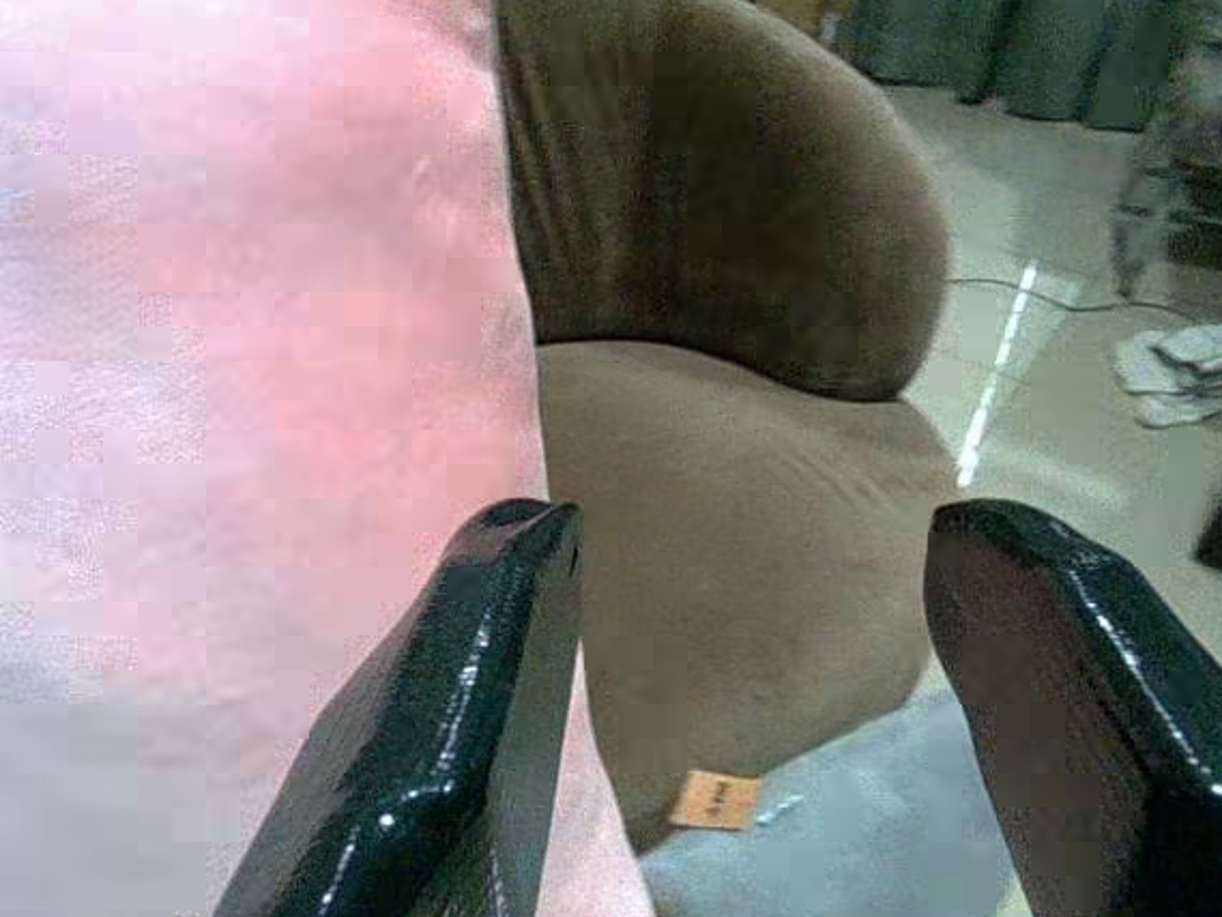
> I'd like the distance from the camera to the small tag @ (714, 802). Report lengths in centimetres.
51.0 cm
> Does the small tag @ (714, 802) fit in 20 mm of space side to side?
no
